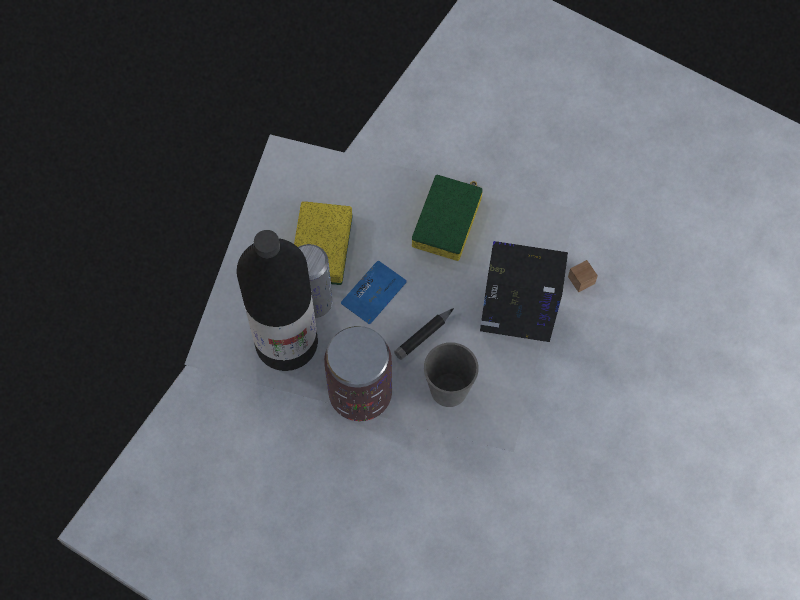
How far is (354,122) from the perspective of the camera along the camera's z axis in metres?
2.776

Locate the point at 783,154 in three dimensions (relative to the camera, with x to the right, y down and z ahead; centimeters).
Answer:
(57.0, -21.6, 199.9)

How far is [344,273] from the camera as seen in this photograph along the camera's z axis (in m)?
1.918

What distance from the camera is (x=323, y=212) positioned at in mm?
1926

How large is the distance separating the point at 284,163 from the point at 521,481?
590 millimetres

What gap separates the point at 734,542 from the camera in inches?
69.26

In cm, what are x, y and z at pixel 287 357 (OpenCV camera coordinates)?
(-15.2, 7.8, 181.3)

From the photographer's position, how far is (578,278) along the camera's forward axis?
1.884 metres

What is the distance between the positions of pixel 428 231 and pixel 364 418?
29.0cm

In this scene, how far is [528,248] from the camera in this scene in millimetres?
1753

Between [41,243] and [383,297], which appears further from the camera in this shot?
[41,243]

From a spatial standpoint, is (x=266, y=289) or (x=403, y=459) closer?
(x=266, y=289)

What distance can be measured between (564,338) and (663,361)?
140 mm

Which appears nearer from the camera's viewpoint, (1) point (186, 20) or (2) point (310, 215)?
(2) point (310, 215)

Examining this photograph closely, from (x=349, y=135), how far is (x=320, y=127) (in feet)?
0.207

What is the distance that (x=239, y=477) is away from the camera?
179.5 cm

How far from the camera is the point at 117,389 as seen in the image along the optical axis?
2.535 metres
